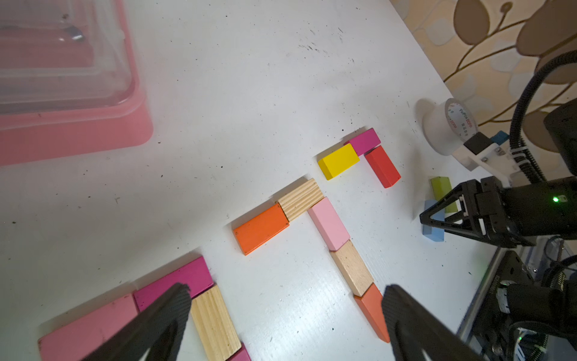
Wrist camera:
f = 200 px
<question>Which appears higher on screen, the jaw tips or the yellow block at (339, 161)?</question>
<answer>the yellow block at (339, 161)</answer>
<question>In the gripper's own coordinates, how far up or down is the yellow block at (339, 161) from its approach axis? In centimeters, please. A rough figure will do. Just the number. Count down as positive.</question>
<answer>2</answer>
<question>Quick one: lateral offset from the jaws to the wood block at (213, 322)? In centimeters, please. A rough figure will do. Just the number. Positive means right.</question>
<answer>-7</answer>
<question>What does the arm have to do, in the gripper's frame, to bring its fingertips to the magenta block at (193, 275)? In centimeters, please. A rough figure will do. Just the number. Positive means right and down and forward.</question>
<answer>(-9, 7, 7)</answer>
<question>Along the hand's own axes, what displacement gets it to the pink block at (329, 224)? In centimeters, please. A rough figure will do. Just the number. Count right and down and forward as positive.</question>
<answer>(5, 8, 14)</answer>
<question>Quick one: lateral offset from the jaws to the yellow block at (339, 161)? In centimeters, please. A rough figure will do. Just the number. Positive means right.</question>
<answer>8</answer>
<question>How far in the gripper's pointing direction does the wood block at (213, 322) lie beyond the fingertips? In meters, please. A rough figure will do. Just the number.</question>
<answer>0.05</answer>
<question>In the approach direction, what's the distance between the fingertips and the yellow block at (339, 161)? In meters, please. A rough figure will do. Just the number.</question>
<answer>0.21</answer>
